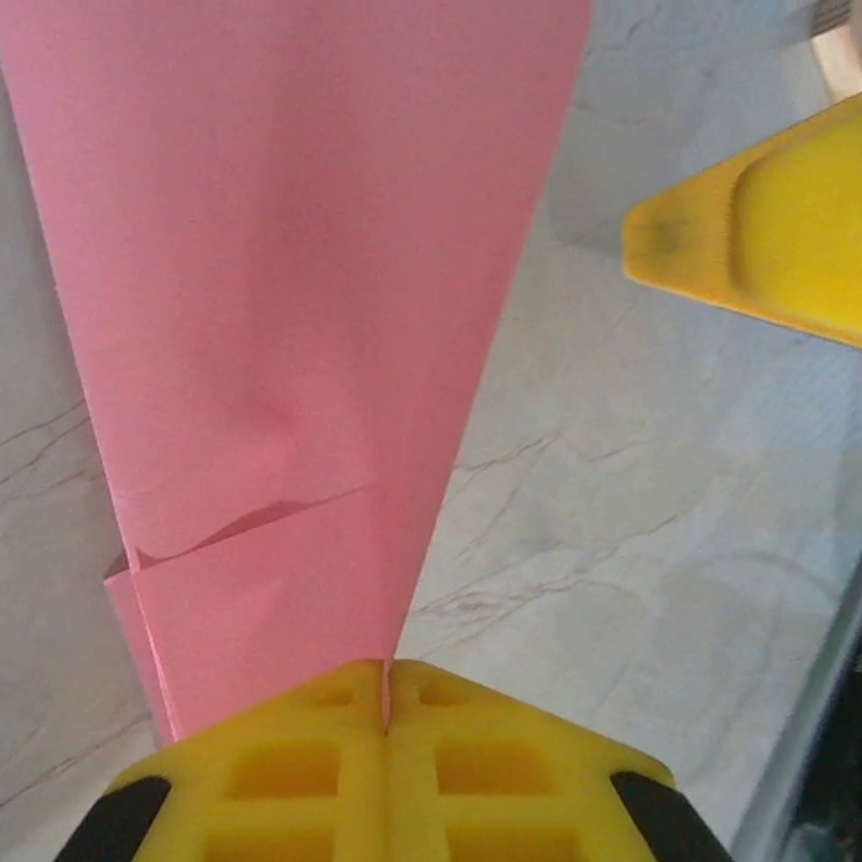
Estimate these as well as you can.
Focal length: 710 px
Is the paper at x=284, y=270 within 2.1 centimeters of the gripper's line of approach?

No.

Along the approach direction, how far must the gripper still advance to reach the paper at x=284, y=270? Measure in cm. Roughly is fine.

Approx. 5 centimeters.

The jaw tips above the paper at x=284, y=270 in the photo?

No.

